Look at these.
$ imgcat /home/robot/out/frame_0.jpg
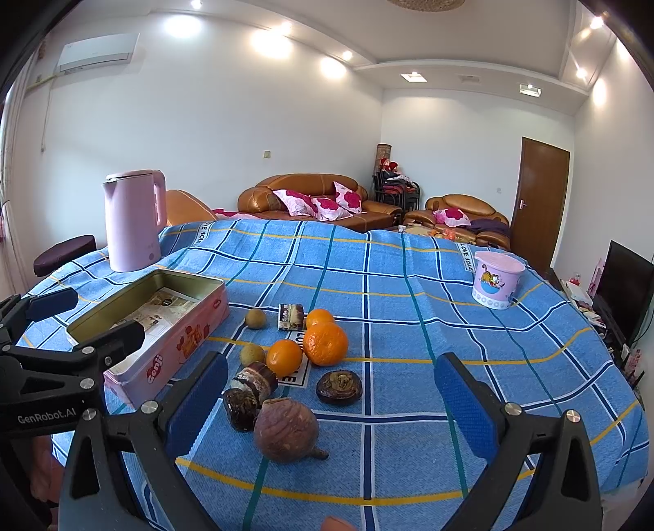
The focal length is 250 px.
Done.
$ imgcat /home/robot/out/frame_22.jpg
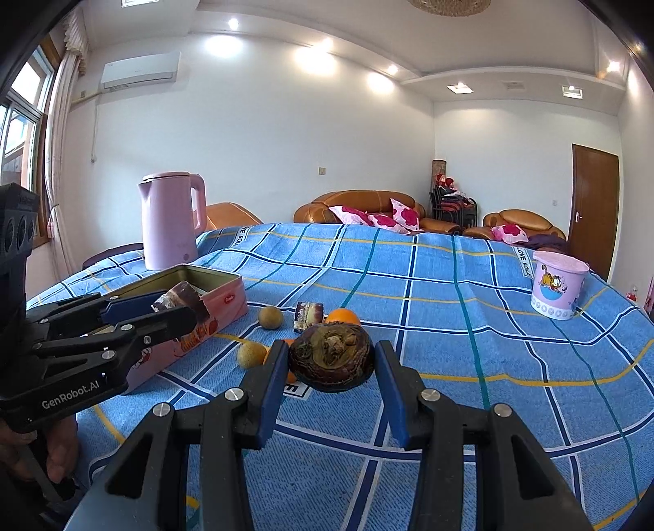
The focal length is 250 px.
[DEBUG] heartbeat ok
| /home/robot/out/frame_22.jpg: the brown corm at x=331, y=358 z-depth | 0.109 m. |
